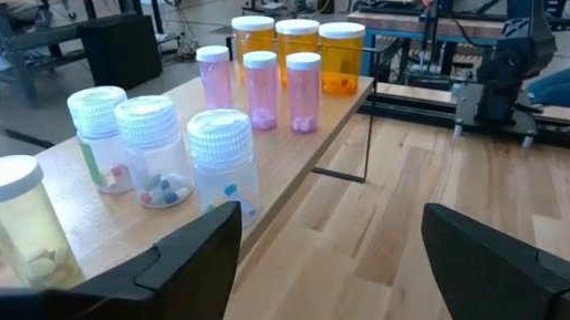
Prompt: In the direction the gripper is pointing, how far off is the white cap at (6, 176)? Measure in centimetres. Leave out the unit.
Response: 3.0

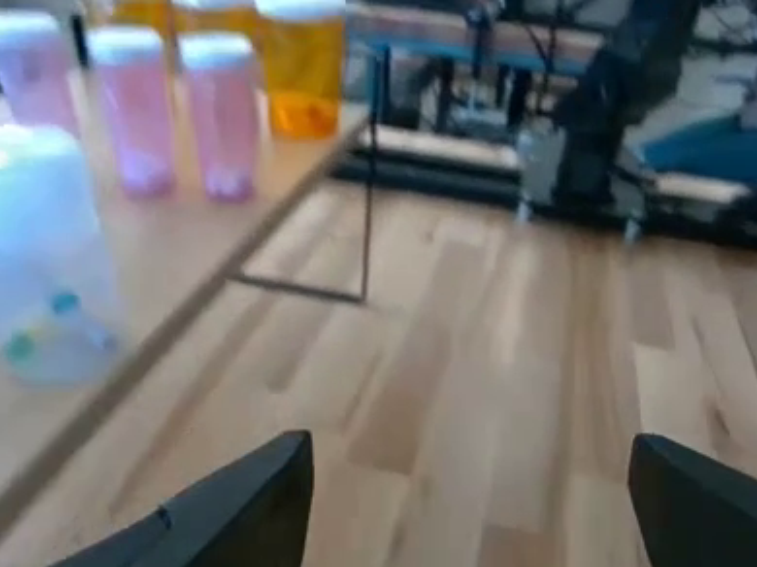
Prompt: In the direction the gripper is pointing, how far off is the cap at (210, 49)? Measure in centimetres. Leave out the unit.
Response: 16.5

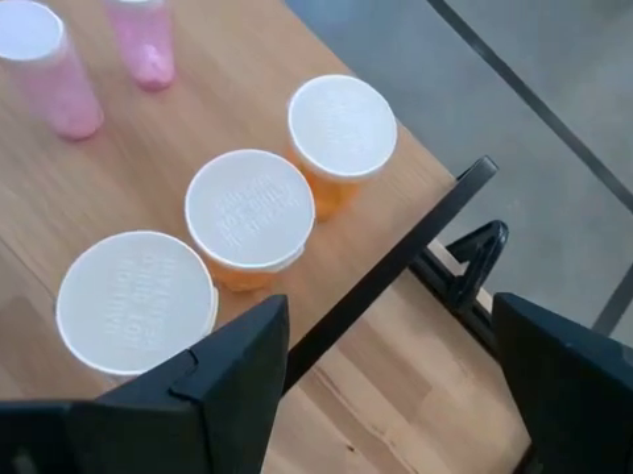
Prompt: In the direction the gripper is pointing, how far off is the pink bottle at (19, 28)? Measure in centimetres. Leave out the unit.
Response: 7.2

